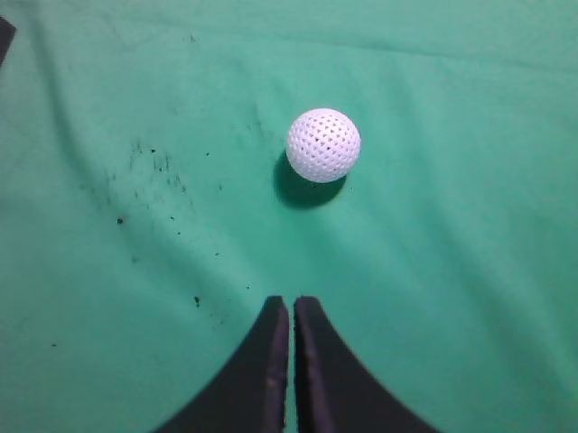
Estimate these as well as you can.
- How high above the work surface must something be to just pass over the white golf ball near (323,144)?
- Its top is 0.038 metres up.
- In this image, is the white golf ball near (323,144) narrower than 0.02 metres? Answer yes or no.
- no
